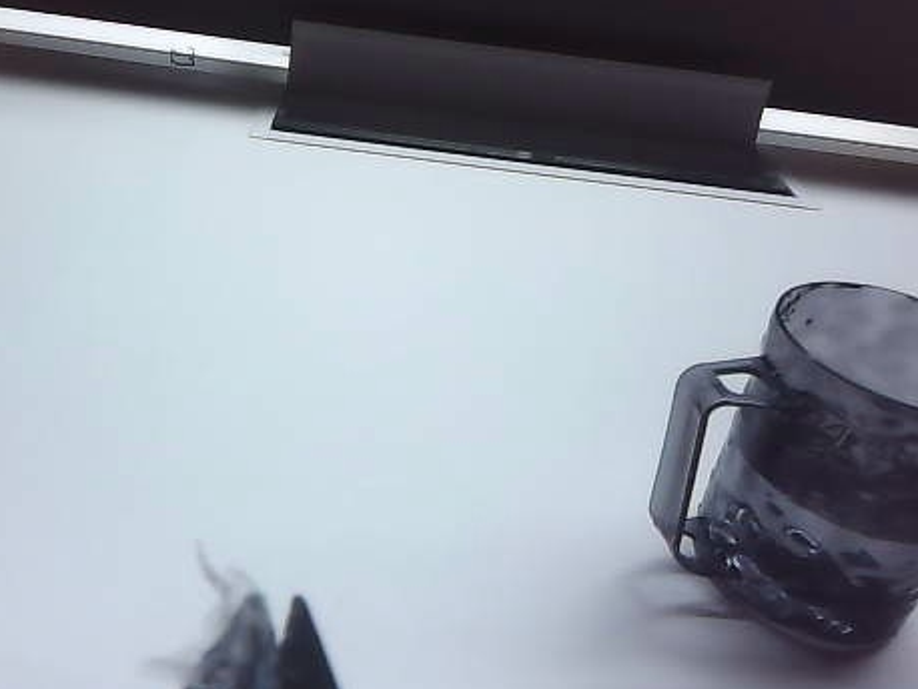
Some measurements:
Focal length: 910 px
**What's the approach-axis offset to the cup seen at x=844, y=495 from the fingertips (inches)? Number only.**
5.5

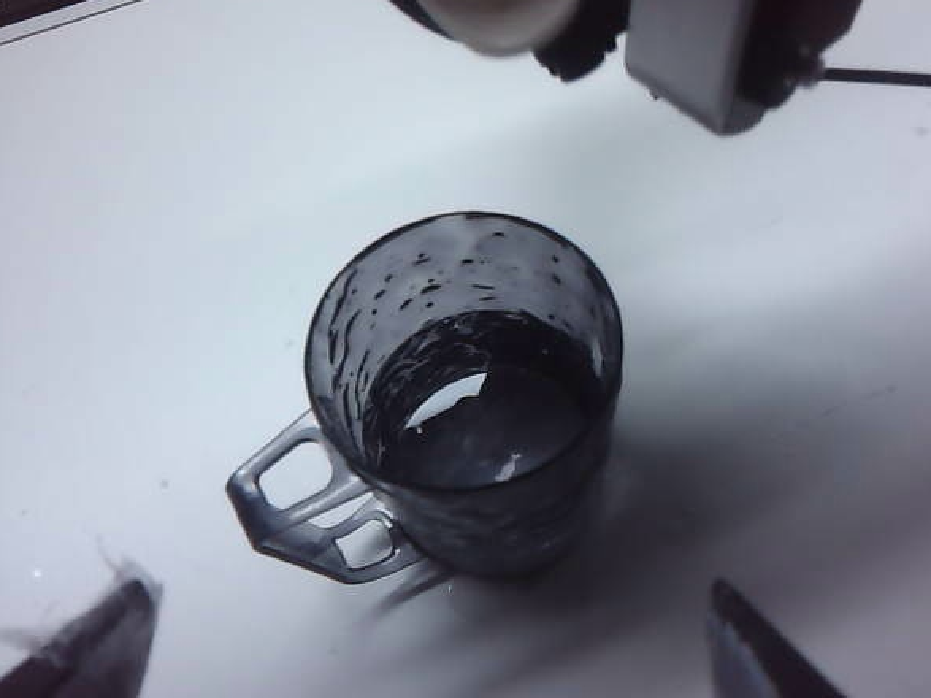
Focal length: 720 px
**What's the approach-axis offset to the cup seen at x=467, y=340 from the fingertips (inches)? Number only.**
5.5

